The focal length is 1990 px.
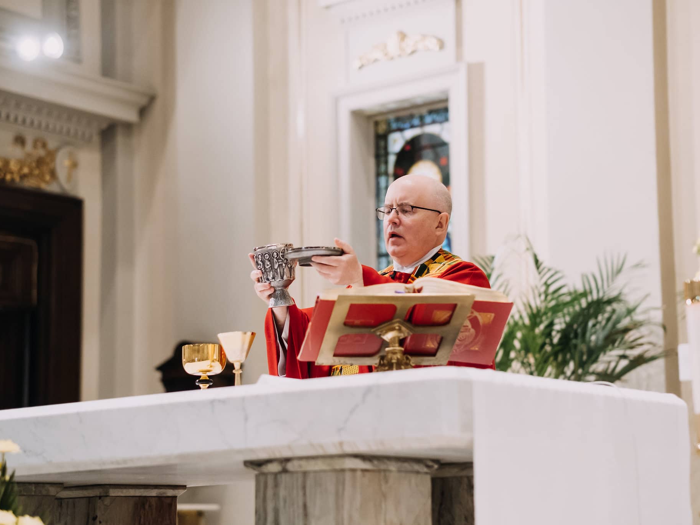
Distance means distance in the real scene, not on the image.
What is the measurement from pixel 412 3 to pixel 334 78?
3.29ft

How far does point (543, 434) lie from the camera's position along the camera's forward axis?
3.74 metres

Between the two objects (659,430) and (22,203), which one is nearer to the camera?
(659,430)

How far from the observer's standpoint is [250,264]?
45.2ft

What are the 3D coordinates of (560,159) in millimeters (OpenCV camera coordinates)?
(1211, -596, 11481)

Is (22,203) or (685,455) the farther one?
(22,203)

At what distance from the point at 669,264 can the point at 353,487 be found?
743 centimetres

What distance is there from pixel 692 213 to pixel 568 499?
7179 millimetres

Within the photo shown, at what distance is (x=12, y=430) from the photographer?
14.4ft

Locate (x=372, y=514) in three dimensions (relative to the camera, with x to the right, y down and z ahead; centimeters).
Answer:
(4, 46, 367)

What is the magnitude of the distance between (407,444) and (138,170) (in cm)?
1188

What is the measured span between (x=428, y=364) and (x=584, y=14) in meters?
7.52

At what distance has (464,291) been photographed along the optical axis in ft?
13.8

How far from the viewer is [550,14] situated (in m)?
11.7

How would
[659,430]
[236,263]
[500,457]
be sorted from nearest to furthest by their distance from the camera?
[500,457], [659,430], [236,263]

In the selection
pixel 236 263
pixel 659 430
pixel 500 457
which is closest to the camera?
pixel 500 457

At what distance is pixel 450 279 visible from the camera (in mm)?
6038

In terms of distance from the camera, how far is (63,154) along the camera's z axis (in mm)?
14491

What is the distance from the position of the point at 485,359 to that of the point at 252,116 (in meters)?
9.18

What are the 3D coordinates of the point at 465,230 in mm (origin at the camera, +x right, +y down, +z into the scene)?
(719, -198, 12365)

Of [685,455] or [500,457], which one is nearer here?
[500,457]

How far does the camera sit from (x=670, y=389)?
10706 mm

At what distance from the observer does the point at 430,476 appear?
421cm
